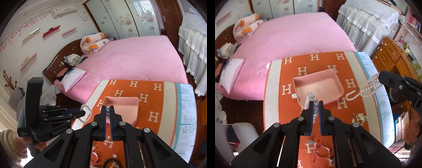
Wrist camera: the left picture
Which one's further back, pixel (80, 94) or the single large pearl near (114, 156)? pixel (80, 94)
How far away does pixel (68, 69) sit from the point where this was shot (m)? about 1.478 m
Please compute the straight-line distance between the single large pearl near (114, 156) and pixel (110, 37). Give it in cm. about 316.5 cm
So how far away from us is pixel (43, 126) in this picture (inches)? about 3.6 in
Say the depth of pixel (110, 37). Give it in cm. about 250.5 cm
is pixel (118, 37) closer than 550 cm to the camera yes
